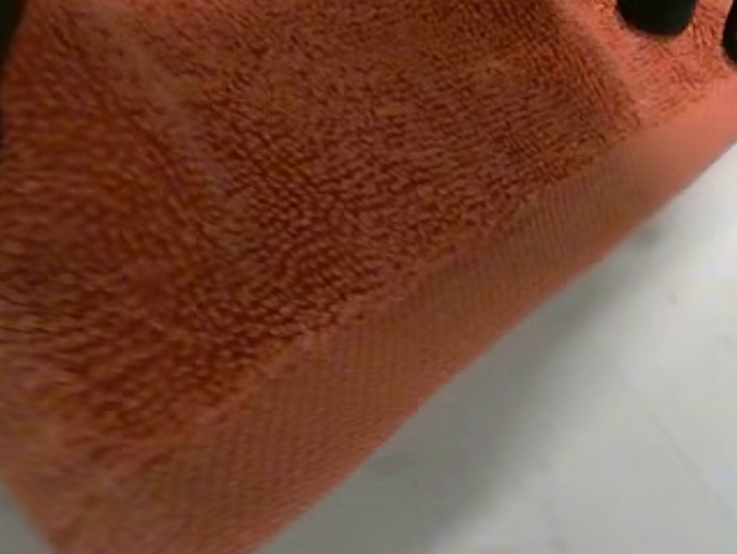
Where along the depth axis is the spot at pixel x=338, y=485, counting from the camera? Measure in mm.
119 millimeters
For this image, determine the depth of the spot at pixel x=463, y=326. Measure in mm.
141 millimeters
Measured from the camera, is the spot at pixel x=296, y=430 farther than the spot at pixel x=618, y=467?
no
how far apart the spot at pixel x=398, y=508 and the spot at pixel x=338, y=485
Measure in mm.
9 millimeters
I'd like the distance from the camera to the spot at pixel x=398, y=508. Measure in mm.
121 millimeters
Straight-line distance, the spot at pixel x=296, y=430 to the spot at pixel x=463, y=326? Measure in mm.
35 millimeters
